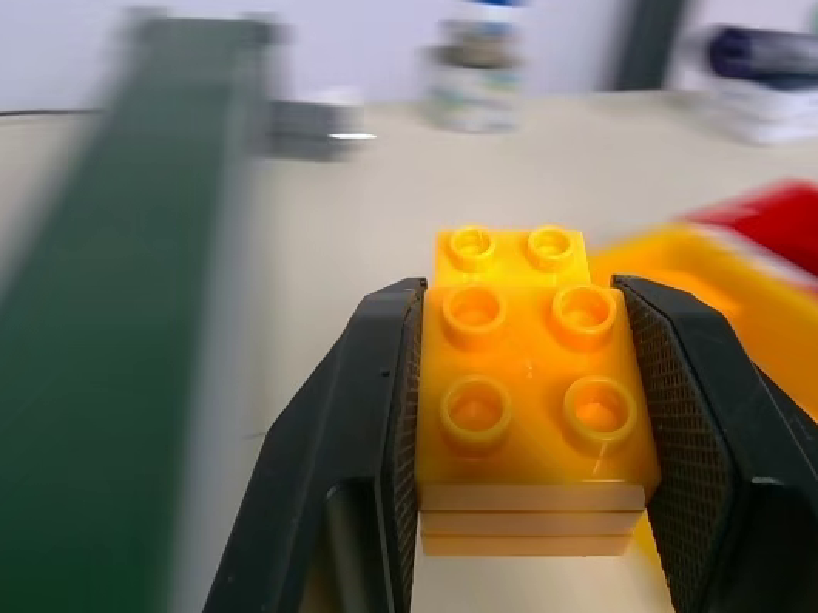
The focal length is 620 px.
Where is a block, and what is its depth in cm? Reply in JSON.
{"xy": [528, 391], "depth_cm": 8.3}
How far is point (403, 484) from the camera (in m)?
0.068
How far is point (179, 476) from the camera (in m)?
0.142
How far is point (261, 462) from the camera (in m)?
0.062
